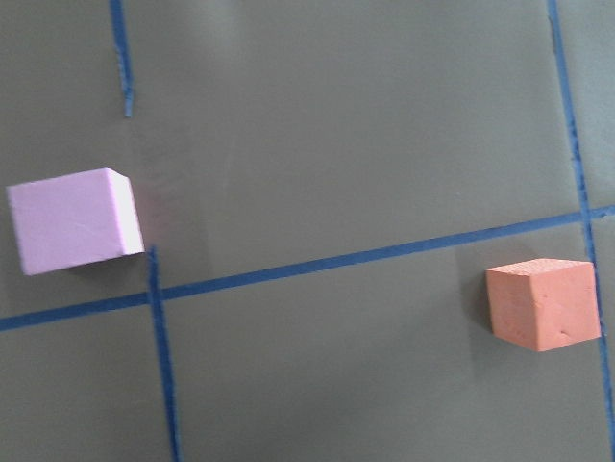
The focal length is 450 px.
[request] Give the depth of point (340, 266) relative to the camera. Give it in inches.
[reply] 15.2 inches
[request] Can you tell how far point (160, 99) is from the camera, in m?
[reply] 0.361 meters
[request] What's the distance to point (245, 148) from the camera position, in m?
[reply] 0.373 meters
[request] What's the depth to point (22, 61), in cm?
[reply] 34.4 centimeters
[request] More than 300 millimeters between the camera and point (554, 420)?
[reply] yes
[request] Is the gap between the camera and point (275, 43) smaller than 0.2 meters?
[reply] no
